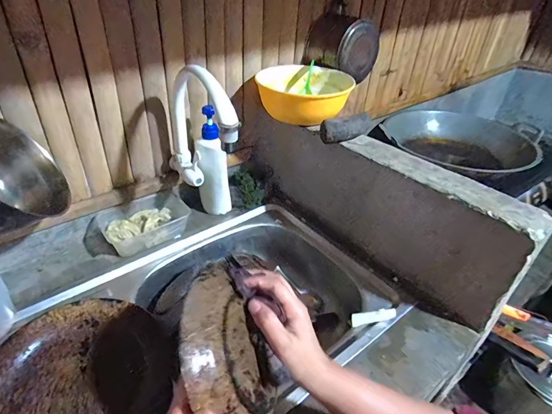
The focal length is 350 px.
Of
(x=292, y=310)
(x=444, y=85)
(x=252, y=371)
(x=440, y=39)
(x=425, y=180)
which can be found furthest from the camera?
(x=444, y=85)

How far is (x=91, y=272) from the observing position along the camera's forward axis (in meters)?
0.64

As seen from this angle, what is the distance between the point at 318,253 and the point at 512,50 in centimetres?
163.4

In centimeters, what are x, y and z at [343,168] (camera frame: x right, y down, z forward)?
(13.4, -7.6, 71.0)

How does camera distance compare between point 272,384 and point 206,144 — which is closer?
point 272,384

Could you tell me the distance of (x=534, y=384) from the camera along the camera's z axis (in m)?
1.22

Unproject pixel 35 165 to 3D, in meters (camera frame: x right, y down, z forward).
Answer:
(-0.405, -0.070, 0.556)

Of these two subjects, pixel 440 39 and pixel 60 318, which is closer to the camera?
pixel 60 318

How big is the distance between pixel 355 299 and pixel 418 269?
0.12 meters

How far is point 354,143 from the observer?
26.87 inches

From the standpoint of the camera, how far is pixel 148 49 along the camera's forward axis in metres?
0.62

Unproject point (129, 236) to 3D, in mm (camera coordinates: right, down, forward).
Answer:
(-298, 60, 686)

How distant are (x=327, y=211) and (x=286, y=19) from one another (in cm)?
44.3

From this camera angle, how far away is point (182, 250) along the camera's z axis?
72.2 centimetres

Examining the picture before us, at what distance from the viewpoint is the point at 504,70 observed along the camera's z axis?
69.13 inches

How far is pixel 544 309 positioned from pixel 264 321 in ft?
4.88

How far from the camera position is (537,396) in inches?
47.92

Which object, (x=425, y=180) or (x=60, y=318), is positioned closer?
(x=60, y=318)

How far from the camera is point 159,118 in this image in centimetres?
68.7

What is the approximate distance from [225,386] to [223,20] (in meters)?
0.66

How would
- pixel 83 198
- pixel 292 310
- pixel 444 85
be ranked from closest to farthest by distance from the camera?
pixel 292 310 → pixel 83 198 → pixel 444 85

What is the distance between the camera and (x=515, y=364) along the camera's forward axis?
1245 mm

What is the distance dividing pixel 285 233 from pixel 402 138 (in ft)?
2.41
